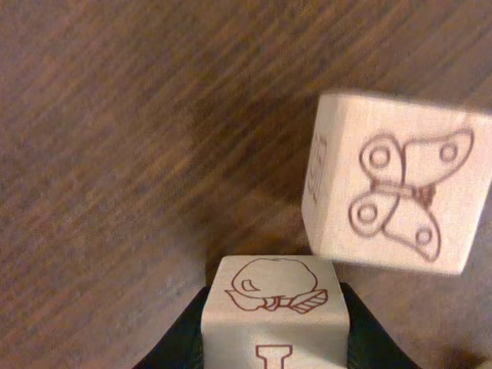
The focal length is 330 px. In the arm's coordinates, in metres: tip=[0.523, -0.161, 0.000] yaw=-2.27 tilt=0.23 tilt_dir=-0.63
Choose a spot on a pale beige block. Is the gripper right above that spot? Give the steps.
Pale beige block: pixel (274, 306)
Where the gripper would land: (276, 303)
Gap right in the image ~ 0.000 m
Gap up in the image ~ 0.013 m
Image right, in the arm's axes = (cos(yaw), sin(yaw)) = (cos(-2.27), sin(-2.27)) = (-0.644, -0.765)
Image up, in the arm's axes = (-sin(yaw), cos(yaw)) = (0.765, -0.644)
Move = gap right * image right + gap up * image up = 0.000 * (-0.644, -0.765) + 0.013 * (0.765, -0.644) = (0.010, -0.008) m
Goal = tip + move = (0.523, -0.161) + (0.010, -0.008) = (0.533, -0.169) m
Distance to move = sqrt(0.010**2 + (-0.008)**2) = 0.013 m
Lined up (within 0.02 m)? 0.013 < 0.02, so yes
